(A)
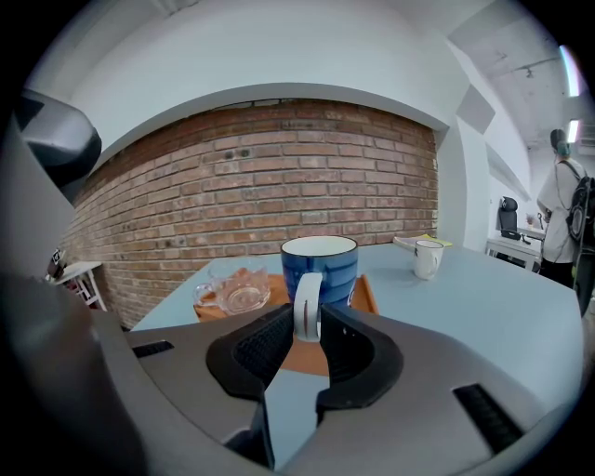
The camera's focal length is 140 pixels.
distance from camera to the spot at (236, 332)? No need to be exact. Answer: ~0.06 m
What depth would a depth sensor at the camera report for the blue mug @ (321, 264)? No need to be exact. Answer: ~0.12 m
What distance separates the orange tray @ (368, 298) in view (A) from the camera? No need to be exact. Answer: ~0.17 m
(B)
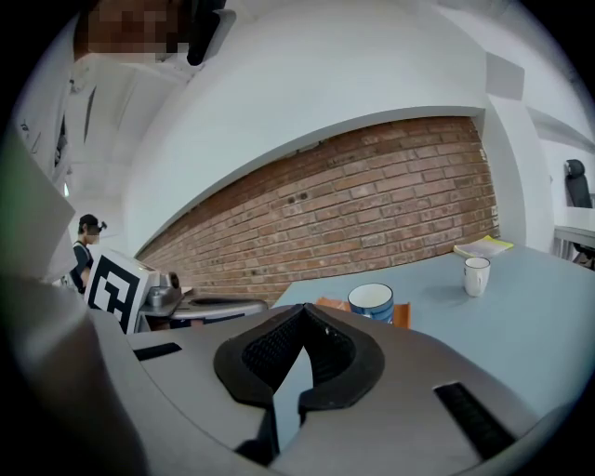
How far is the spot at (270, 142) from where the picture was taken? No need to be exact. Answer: ~0.55 m
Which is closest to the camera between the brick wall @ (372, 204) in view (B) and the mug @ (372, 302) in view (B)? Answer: the mug
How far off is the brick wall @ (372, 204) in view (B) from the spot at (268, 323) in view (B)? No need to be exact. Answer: ~0.64 m
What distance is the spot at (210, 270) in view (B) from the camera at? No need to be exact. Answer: ~1.02 m
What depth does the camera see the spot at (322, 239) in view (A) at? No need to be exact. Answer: ~0.16 m
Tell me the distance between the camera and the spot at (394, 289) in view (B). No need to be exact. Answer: ~0.43 m
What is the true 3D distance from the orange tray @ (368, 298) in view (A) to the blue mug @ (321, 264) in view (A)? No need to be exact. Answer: ~0.10 m
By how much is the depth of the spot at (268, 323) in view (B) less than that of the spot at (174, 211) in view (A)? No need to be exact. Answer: 0.44 m
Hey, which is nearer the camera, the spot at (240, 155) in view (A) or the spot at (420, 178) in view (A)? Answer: the spot at (240, 155) in view (A)
